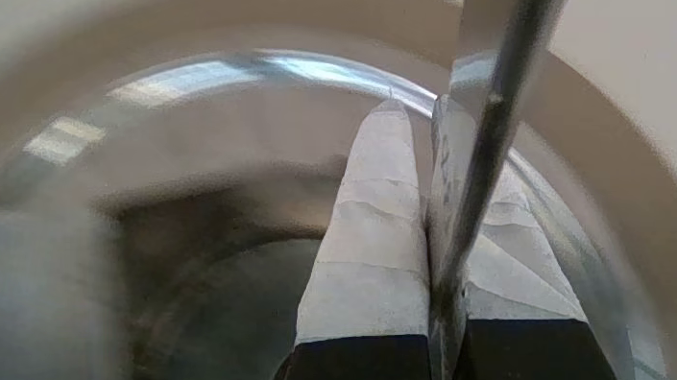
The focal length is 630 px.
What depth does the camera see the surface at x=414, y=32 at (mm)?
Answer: Approximately 259 mm.
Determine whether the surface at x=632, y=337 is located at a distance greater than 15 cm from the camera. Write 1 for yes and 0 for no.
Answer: 1
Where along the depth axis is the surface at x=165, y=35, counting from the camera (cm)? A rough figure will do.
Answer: Approximately 26 cm.
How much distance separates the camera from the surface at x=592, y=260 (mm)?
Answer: Approximately 221 mm.
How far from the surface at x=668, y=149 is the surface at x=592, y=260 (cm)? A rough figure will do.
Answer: Approximately 6 cm.
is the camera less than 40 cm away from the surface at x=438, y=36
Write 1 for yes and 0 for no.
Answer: 1
